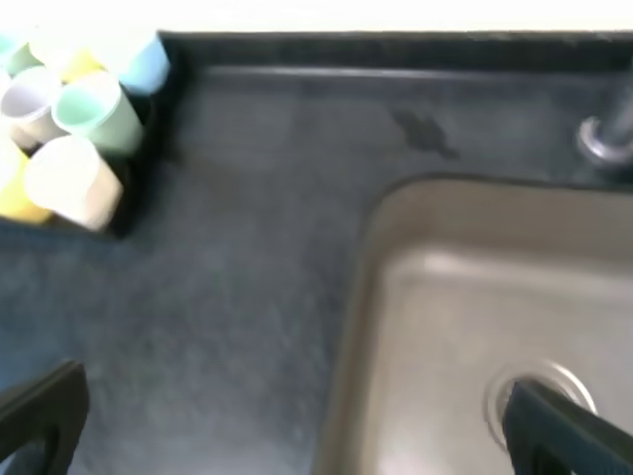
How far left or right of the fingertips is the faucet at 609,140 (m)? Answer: Right by 0.276 m
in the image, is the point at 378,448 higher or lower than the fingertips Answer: Lower
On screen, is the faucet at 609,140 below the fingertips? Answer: No
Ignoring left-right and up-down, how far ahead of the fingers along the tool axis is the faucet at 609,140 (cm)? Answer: ~31.9 cm
